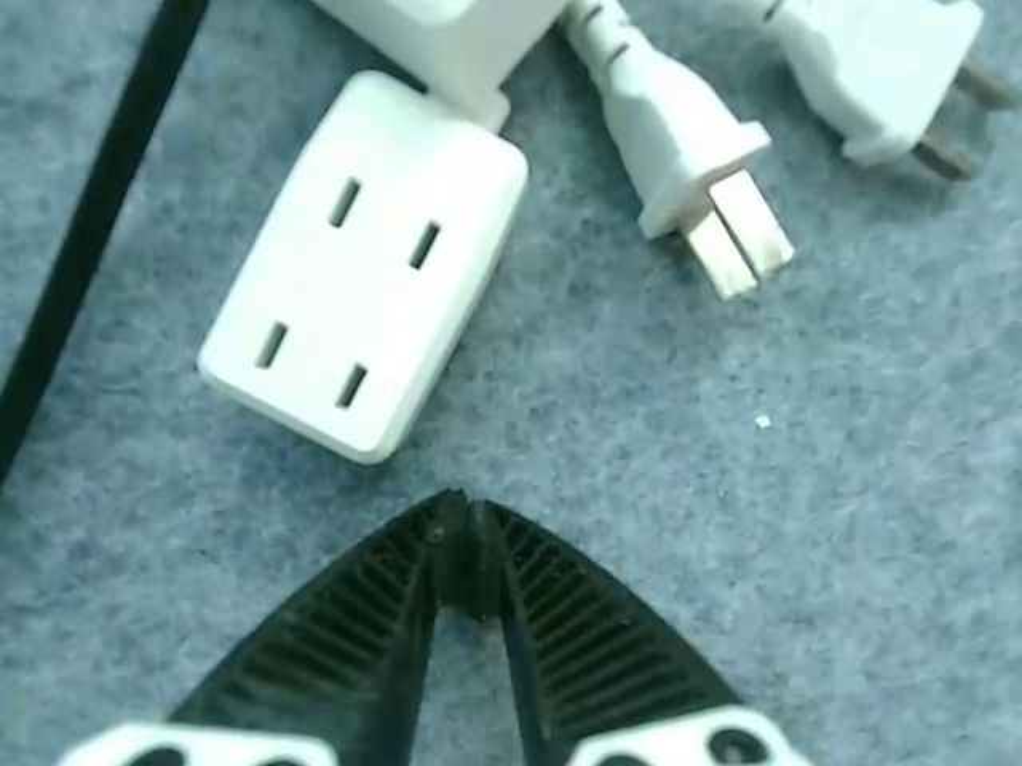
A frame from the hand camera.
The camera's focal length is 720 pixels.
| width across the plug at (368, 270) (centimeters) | 3.1 |
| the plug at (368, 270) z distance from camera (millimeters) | 100 |
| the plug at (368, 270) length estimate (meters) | 0.050 |
